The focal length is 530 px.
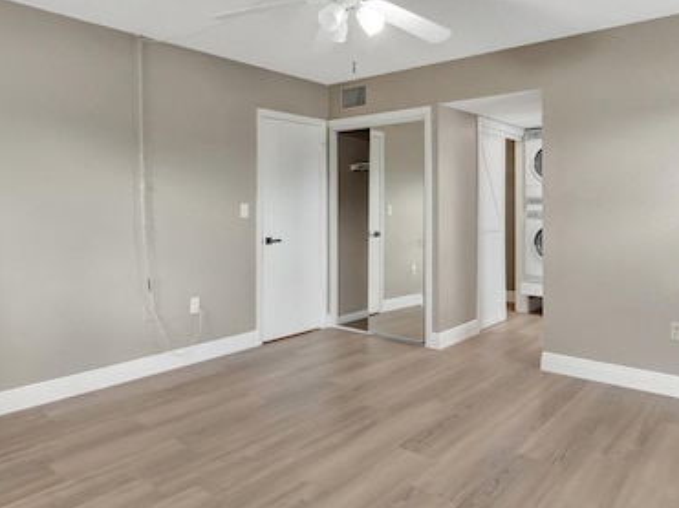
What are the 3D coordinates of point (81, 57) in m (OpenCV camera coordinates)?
(-1.69, -1.30, 3.41)

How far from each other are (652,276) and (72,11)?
13.4 feet

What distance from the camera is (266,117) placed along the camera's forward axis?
4.62m

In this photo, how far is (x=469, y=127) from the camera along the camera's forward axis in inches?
191

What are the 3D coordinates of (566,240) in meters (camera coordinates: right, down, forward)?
(1.64, -0.11, 3.80)

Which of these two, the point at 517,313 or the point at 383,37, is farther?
the point at 517,313

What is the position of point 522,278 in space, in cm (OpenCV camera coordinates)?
(207, 26, 600)

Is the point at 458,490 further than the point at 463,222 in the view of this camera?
No

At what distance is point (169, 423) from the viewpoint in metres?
3.12

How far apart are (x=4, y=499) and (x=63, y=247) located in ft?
5.09

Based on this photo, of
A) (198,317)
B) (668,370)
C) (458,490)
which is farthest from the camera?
(198,317)

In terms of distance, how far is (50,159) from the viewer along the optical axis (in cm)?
332

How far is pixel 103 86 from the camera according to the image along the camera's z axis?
3.53 metres

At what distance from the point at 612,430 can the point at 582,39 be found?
8.34 ft

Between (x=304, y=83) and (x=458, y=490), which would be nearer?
(x=458, y=490)

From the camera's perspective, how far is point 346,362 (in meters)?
4.24

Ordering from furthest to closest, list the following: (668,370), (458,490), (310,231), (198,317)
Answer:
(310,231), (198,317), (668,370), (458,490)

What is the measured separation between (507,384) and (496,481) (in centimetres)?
131

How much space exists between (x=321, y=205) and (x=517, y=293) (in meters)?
2.56

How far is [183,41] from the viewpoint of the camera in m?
3.78

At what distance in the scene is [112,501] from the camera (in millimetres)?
2339

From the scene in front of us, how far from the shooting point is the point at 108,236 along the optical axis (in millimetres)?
3643

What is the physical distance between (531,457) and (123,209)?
296cm
